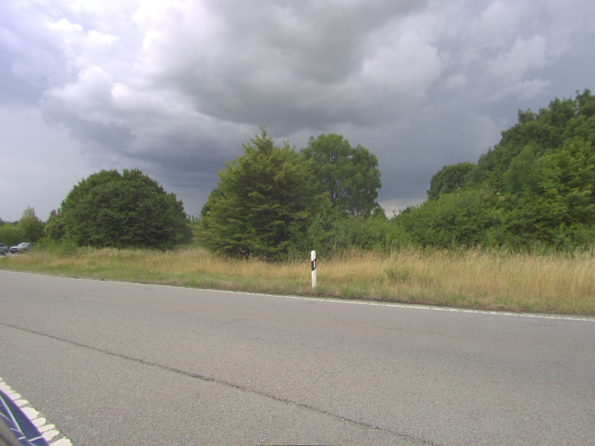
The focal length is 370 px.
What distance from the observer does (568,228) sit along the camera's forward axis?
61.5 ft

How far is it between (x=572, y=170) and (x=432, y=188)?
24015mm

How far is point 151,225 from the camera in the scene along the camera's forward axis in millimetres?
30724

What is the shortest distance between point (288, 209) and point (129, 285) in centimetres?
870

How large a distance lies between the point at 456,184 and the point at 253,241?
29.9 meters

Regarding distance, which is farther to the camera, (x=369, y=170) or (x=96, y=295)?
(x=369, y=170)

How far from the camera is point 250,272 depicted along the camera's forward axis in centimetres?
1247

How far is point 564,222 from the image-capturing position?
18.6 meters

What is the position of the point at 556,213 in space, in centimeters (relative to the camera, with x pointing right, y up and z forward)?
(1275, 47, 1819)

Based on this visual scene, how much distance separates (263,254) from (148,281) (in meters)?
6.24

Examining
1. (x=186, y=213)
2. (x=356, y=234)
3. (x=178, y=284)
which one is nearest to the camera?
(x=178, y=284)

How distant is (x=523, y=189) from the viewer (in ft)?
68.2

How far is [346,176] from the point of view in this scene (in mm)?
23579

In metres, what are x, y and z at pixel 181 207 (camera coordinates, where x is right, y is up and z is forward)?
(-20.79, 2.59, 66.50)

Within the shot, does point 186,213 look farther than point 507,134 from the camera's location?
Yes

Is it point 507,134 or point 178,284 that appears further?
point 507,134

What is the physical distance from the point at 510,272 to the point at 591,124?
628 inches

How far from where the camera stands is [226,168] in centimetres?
2015

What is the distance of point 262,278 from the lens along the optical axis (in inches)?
465

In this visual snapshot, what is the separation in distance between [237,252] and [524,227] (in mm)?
14574

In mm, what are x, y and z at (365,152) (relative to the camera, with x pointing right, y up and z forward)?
(4554, 4555, 24817)

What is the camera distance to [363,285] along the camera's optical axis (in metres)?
10.4

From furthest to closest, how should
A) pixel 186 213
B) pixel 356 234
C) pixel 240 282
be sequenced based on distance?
1. pixel 186 213
2. pixel 356 234
3. pixel 240 282
